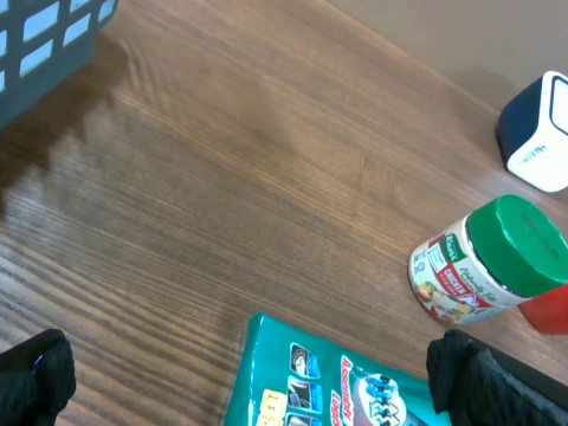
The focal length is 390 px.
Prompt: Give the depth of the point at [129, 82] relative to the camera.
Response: Roughly 0.277 metres

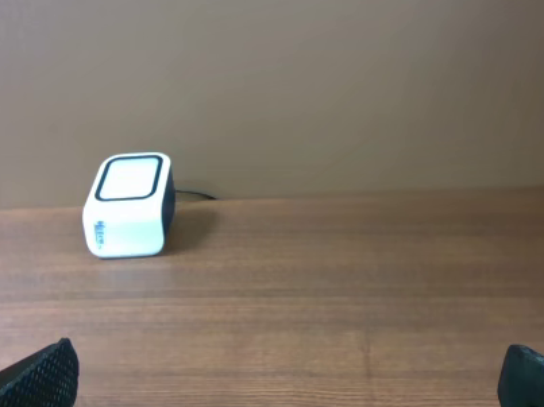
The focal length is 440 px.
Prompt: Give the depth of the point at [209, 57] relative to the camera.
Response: Roughly 0.564 metres

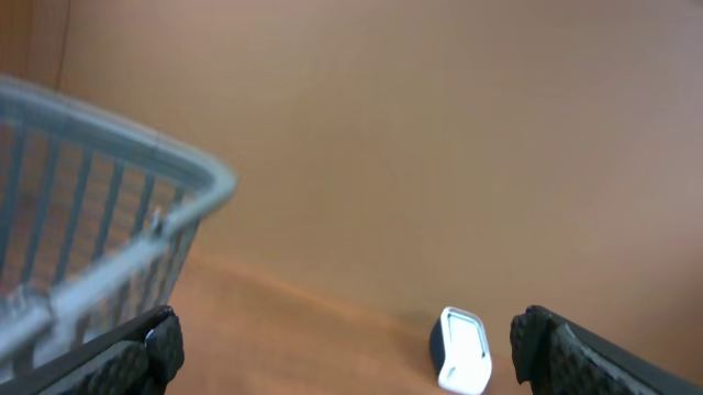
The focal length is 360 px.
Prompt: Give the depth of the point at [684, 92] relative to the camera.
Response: Roughly 0.608 metres

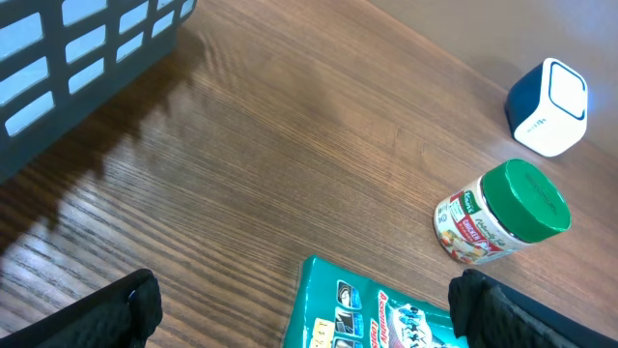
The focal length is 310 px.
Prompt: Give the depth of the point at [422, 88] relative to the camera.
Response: Roughly 0.438 metres

